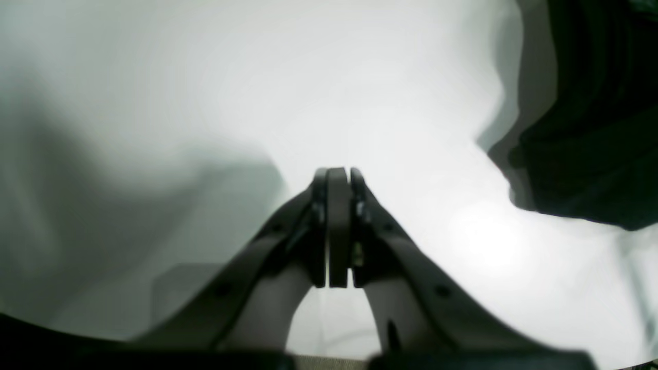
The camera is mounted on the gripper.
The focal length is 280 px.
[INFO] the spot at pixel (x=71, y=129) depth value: 161 millimetres
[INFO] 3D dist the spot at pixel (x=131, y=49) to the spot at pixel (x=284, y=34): 89 millimetres
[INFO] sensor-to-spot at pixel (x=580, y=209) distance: 156 millimetres
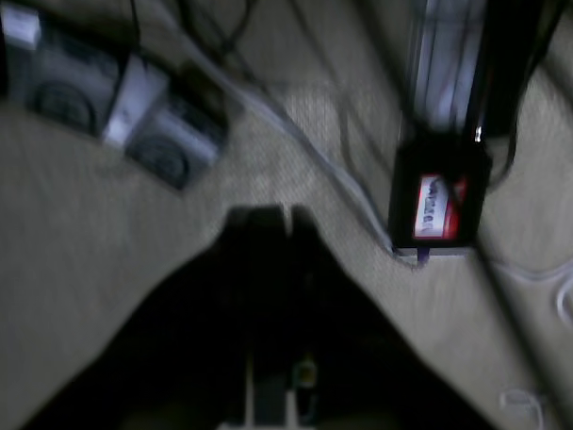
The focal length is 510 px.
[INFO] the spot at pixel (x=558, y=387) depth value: 895 millimetres
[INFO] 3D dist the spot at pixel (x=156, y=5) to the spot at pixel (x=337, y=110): 229 millimetres
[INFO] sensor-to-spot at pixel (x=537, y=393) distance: 906 millimetres
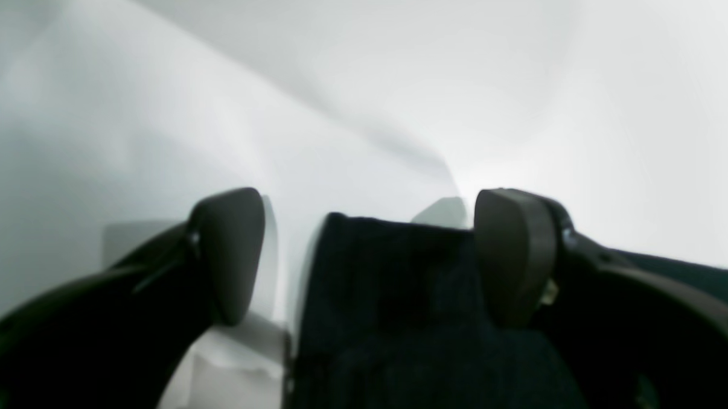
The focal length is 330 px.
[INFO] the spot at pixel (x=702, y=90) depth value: 130 millimetres
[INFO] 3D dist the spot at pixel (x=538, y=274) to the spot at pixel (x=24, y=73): 185 millimetres
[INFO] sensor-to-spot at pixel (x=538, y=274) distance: 71 millimetres
